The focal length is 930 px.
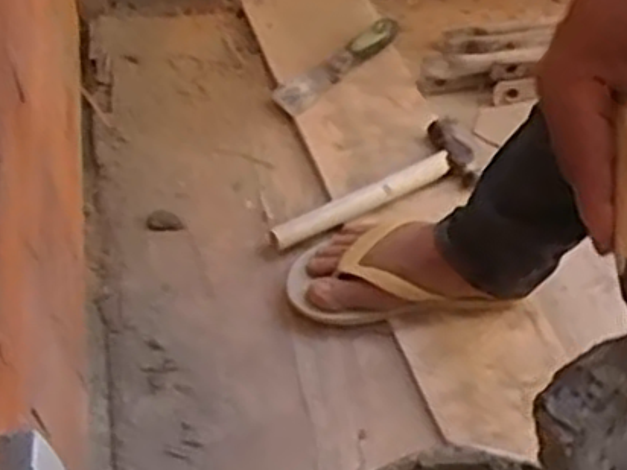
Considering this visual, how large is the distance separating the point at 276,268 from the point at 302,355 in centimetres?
10.7

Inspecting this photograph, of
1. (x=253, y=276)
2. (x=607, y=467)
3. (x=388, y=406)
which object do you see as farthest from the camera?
(x=253, y=276)

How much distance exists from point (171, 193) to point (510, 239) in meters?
0.374

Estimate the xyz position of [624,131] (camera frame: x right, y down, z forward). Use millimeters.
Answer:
(143, -48, 441)

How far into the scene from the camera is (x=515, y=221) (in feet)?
2.934

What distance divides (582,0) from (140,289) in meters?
0.630

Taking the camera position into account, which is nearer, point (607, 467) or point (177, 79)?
point (607, 467)

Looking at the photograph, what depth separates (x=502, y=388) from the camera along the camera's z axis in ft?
3.014

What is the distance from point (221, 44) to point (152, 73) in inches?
3.70

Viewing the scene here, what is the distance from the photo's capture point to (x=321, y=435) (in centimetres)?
89.2

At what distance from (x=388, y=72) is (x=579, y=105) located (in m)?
0.713

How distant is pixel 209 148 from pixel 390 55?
25.4cm

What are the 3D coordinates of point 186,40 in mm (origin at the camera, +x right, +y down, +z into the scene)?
(-159, -244, 1143)

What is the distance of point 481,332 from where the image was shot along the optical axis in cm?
96.6

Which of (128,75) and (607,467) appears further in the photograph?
(128,75)

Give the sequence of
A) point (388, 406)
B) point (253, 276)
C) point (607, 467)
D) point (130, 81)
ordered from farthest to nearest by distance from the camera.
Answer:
point (130, 81), point (253, 276), point (388, 406), point (607, 467)

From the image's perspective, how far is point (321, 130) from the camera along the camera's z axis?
1.095 m

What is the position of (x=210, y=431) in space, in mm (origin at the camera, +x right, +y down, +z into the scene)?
(-99, 187, 895)

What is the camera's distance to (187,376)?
931 mm

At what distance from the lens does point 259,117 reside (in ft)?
3.627

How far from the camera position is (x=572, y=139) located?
1.458 feet

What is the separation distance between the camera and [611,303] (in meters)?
0.977
